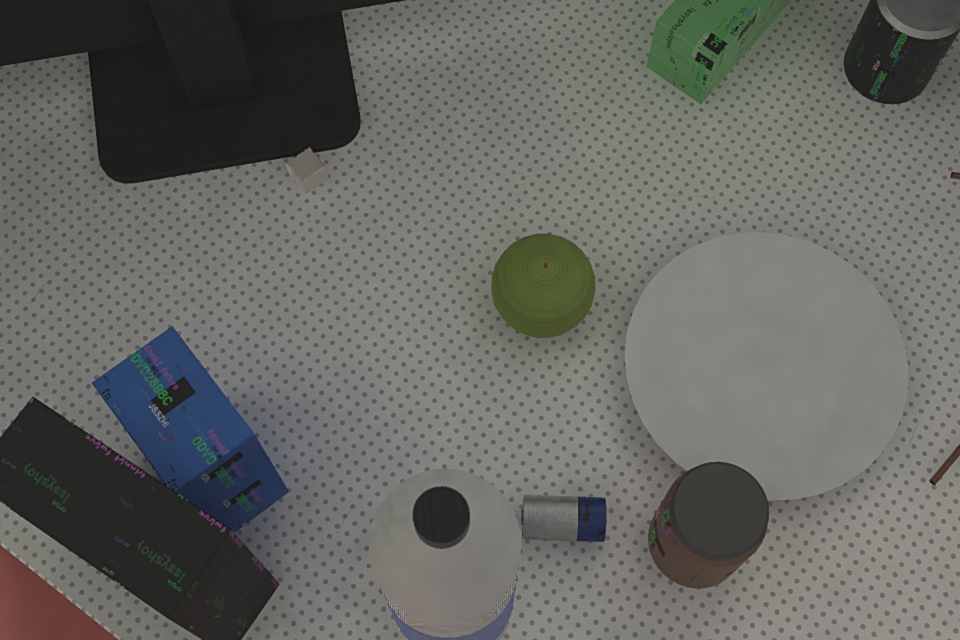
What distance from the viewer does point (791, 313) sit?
3.461ft

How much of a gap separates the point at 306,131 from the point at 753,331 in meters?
0.40

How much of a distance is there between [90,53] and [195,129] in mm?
120

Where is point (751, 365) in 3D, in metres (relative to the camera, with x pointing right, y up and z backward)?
(0.213, -0.036, -1.040)

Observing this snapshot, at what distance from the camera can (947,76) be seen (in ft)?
3.72

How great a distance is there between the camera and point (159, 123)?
1.11 meters

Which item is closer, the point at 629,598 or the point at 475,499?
the point at 475,499

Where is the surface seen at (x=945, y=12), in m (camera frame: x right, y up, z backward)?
(0.362, 0.239, -1.028)

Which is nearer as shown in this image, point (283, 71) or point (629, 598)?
point (629, 598)

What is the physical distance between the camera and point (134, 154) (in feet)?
3.60

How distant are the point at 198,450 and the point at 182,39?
0.34 m

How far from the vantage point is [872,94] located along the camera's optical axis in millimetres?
1113

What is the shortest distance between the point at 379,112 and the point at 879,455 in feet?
1.62

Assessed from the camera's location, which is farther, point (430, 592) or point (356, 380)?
point (356, 380)

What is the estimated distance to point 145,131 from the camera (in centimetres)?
110.6

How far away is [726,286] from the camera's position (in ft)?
3.48

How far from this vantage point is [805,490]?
3.236 ft
